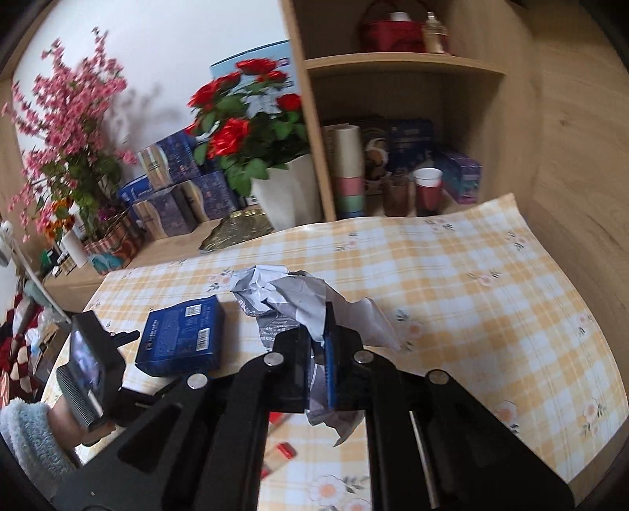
Report the depth value at the point at (308, 82).
Approximately 341 mm.
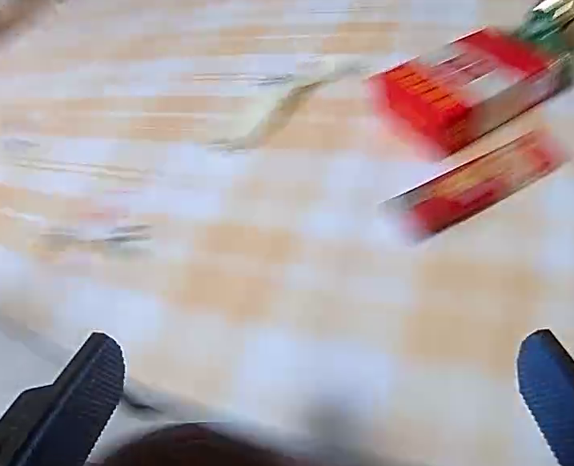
Report the depth value at the point at (572, 83).
Approximately 246 mm.
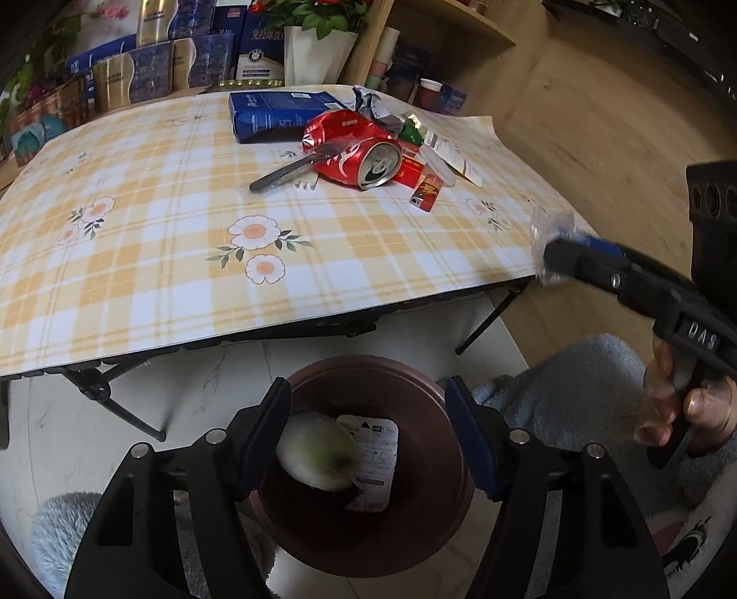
Report the depth value at the point at (325, 349).
Approximately 706 mm.
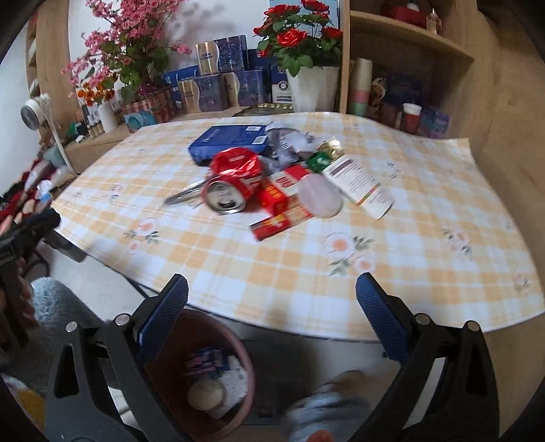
Report the depth value at the point at (136, 240).
Approximately 254 mm.
